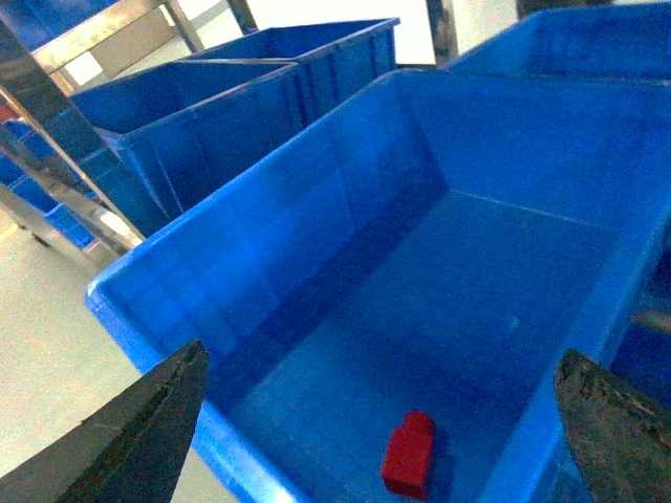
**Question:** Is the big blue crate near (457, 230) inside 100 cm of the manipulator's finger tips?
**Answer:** Yes

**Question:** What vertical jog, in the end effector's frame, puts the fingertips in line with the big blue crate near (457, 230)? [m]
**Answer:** Move the gripper 0.151 m down.

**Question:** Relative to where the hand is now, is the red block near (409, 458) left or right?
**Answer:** Pretty sure it's right.

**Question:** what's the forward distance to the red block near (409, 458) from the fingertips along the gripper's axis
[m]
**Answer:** The red block near (409, 458): 0.118 m.

